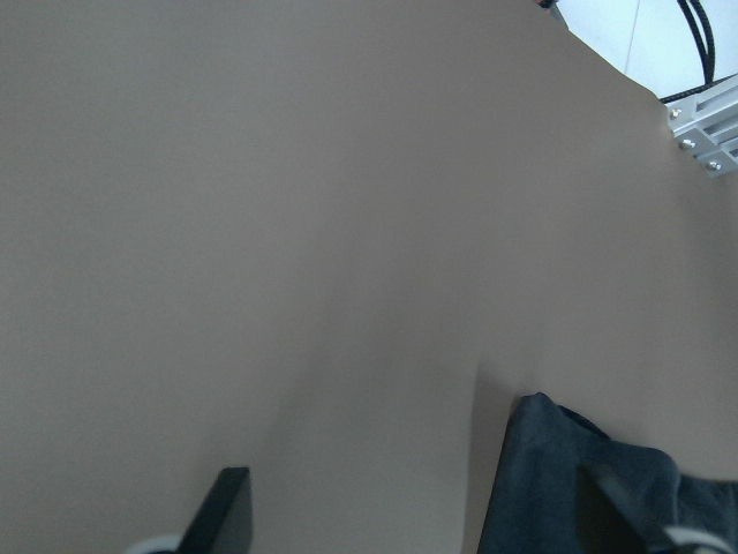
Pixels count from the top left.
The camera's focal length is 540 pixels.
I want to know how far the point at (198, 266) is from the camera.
23.2 centimetres
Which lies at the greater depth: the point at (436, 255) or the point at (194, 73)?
the point at (436, 255)
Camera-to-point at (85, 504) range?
18.7 centimetres
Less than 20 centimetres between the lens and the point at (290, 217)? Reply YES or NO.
NO
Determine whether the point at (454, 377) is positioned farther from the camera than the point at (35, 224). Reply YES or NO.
YES
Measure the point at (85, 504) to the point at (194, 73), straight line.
18.8 centimetres
